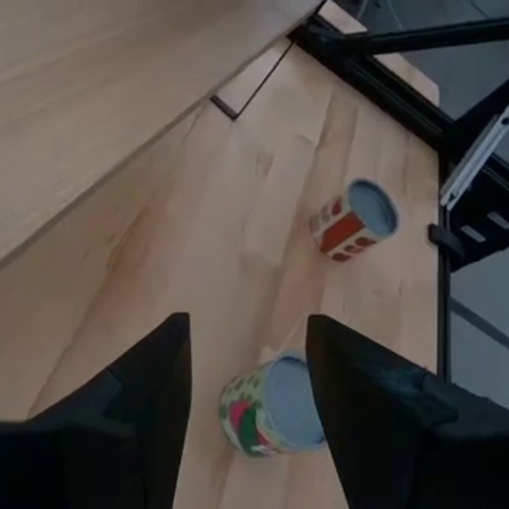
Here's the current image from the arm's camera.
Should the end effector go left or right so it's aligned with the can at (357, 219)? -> right
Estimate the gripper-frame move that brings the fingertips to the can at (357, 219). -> 120 mm to the right, 53 mm down, 309 mm forward
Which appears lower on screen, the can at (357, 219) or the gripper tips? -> the gripper tips
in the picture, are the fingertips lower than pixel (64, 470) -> no
